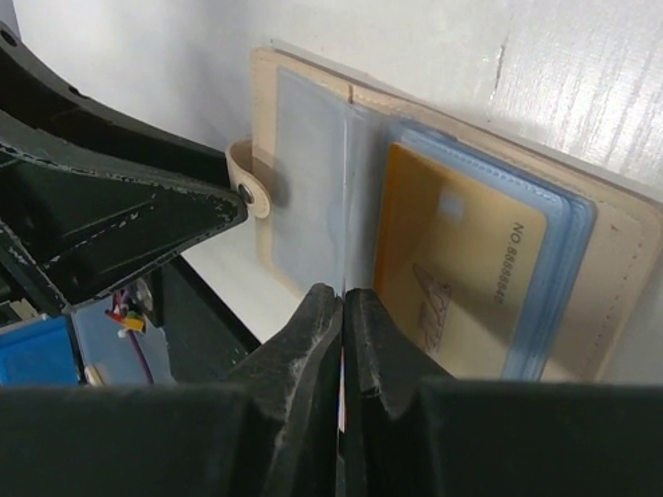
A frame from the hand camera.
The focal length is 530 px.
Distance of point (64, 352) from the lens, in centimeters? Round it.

around 94 cm

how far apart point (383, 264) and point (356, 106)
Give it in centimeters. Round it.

around 5 cm

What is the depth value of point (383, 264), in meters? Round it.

around 0.18 m

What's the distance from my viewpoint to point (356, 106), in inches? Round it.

around 7 in

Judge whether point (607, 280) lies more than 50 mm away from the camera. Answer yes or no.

yes

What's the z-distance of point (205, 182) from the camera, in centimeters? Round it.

around 21 cm

